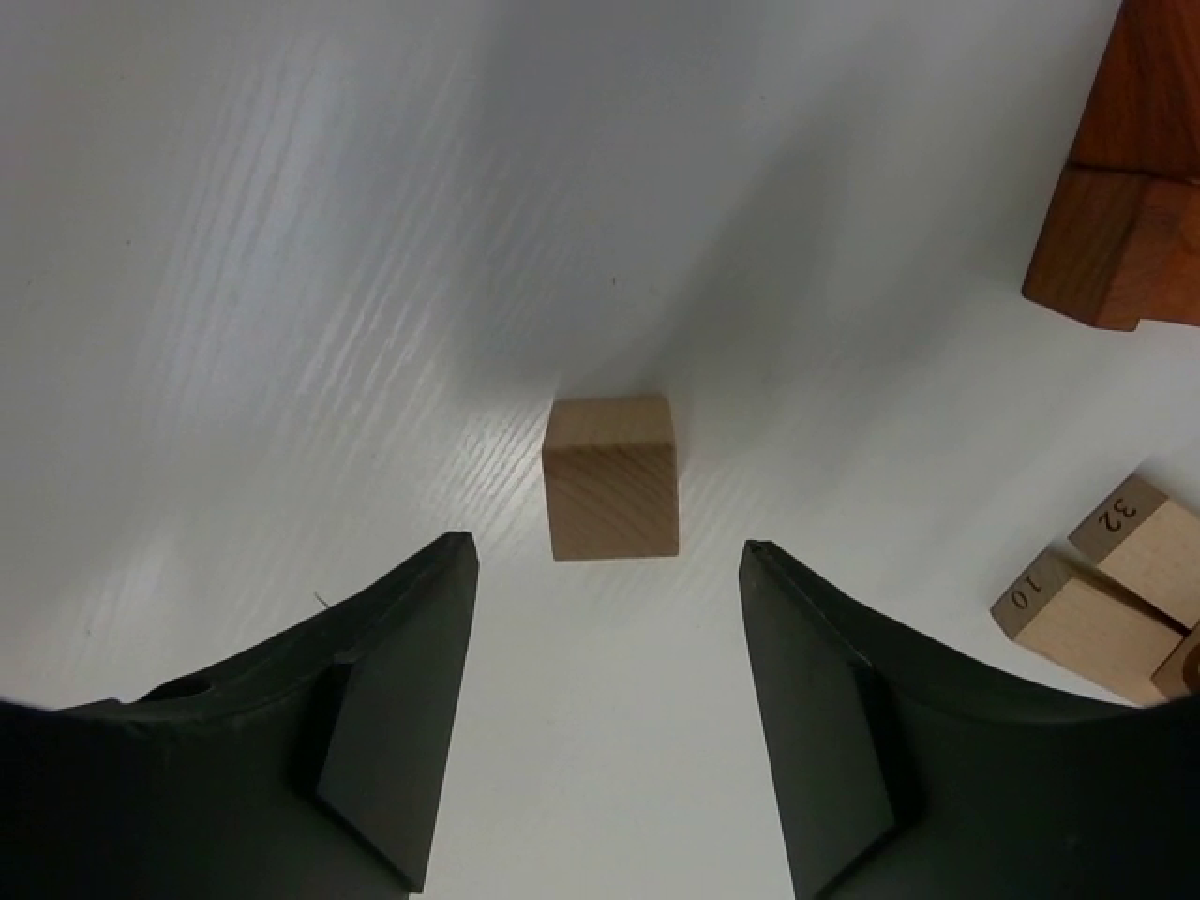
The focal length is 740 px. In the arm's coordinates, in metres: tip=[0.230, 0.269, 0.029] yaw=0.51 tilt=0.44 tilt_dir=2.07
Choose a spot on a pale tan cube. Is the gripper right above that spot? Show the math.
Pale tan cube: pixel (610, 480)
Where the gripper would land: (600, 519)
Offset right in the picture ≈ 0.002 m
Offset up in the picture ≈ 0.009 m
Picture right, in the arm's axes = (cos(yaw), sin(yaw)) = (cos(0.51), sin(0.51)) = (0.873, 0.488)
Picture up, in the arm's axes = (-sin(yaw), cos(yaw)) = (-0.488, 0.873)
Move = offset right × picture right + offset up × picture up = 0.002 × (0.873, 0.488) + 0.009 × (-0.488, 0.873) = (-0.003, 0.009) m
Goal = tip + move = (0.230, 0.269) + (-0.003, 0.009) = (0.227, 0.278) m
Distance to move = √((-0.003)² + 0.009²) = 0.009 m
Lined up (within 0.02 m)? 0.009 < 0.02, so yes
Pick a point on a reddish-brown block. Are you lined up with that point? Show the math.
Reddish-brown block: pixel (1133, 162)
Where the gripper would land: (600, 519)
Offset right in the picture ≈ 0.105 m
Offset up in the picture ≈ 0.075 m
Picture right, in the arm's axes = (cos(yaw), sin(yaw)) = (cos(0.51), sin(0.51)) = (0.873, 0.488)
Picture up, in the arm's axes = (-sin(yaw), cos(yaw)) = (-0.488, 0.873)
Move = offset right × picture right + offset up × picture up = 0.105 × (0.873, 0.488) + 0.075 × (-0.488, 0.873) = (0.055, 0.117) m
Goal = tip + move = (0.230, 0.269) + (0.055, 0.117) = (0.285, 0.386) m
Distance to move = √(0.055² + 0.117²) = 0.129 m
Lined up (within 0.02 m)? 0.129 ≥ 0.02, so no
